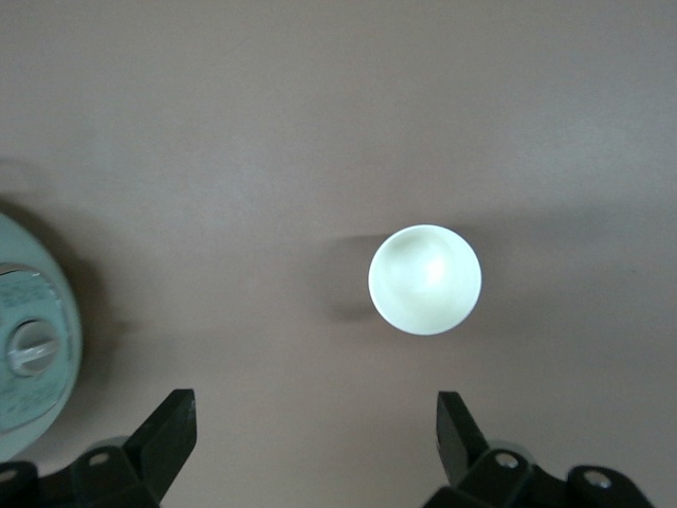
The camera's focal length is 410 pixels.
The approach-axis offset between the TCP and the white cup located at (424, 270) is 183 millimeters.
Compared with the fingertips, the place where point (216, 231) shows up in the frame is higher.
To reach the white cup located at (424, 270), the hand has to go right.
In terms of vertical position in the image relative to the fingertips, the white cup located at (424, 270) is further up.
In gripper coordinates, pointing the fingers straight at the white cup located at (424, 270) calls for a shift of 79 millimeters to the right and 36 millimeters up.
